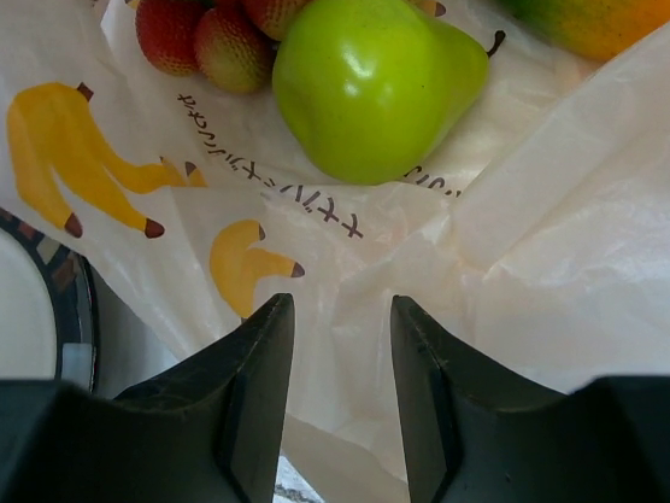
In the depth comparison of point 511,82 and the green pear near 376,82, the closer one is the green pear near 376,82.
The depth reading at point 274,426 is 11 cm.
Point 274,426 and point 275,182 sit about 13 cm from each other.
